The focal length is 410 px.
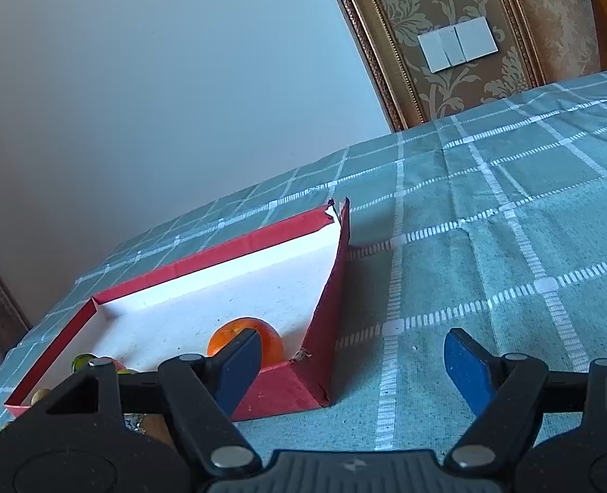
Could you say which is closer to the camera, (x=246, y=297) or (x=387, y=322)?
(x=387, y=322)

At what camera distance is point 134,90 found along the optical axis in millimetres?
887

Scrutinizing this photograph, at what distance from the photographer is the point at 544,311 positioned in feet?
0.587

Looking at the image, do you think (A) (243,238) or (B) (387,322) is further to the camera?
(A) (243,238)

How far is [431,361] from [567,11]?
1.092 meters

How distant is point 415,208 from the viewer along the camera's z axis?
14.12 inches

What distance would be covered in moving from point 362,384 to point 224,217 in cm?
48.7

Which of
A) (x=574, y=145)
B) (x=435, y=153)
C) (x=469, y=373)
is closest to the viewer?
(x=469, y=373)

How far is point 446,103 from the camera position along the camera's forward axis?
0.833 metres

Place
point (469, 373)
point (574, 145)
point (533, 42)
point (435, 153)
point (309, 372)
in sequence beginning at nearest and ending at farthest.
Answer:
point (469, 373)
point (309, 372)
point (574, 145)
point (435, 153)
point (533, 42)

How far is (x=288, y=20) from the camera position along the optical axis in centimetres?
81.4

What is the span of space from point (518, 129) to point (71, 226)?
3.518ft

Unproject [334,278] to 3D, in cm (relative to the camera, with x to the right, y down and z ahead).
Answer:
(1.9, 2.0, 25.5)

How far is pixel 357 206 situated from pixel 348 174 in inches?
4.93

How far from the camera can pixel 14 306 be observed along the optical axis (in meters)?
1.062

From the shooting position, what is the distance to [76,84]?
34.57 inches

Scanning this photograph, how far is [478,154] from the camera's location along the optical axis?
16.01 inches

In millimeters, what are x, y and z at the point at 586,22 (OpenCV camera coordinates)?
(742, -612, 791)

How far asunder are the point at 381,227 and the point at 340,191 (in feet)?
0.495

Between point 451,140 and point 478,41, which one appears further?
point 478,41

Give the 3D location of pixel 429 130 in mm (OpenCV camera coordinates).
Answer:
(187, -175, 583)

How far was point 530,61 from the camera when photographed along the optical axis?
2.605ft

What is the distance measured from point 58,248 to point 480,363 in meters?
1.198
